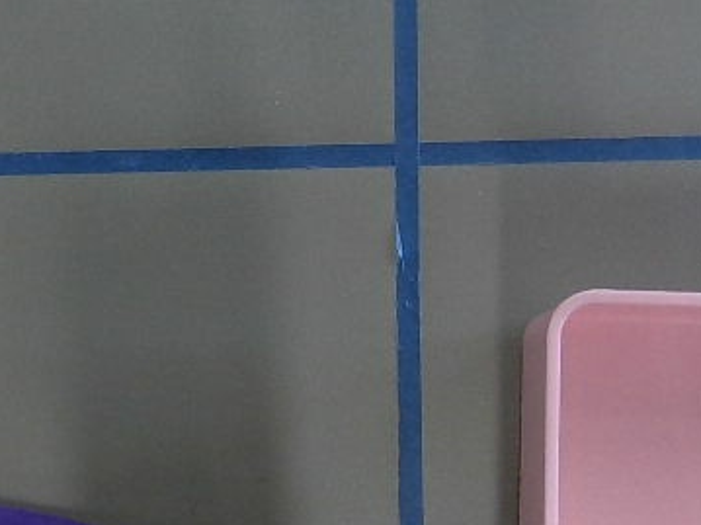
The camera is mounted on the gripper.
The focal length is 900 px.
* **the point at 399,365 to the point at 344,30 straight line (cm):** 14.7
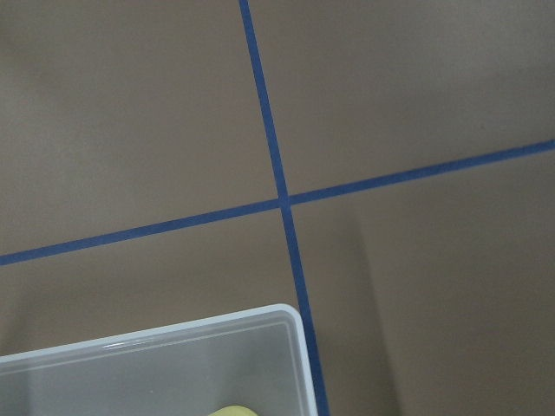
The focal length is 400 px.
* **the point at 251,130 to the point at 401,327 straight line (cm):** 24.0
